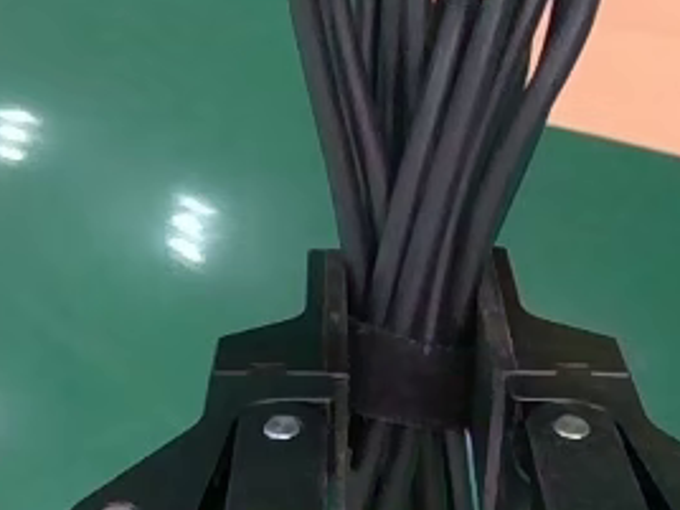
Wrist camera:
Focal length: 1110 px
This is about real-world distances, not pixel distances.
The spot at pixel x=287, y=209 and the spot at pixel x=376, y=90 sit about 18.7 in from each other.
The distance from the spot at pixel x=59, y=422 to the spot at pixel x=473, y=285 is 27.8 in.
Weighing the spot at pixel x=287, y=209 against the spot at pixel x=64, y=351 for camera distance, the nearer is the spot at pixel x=287, y=209.
The spot at pixel x=59, y=422 lies at roughly 32.0 in from the camera.
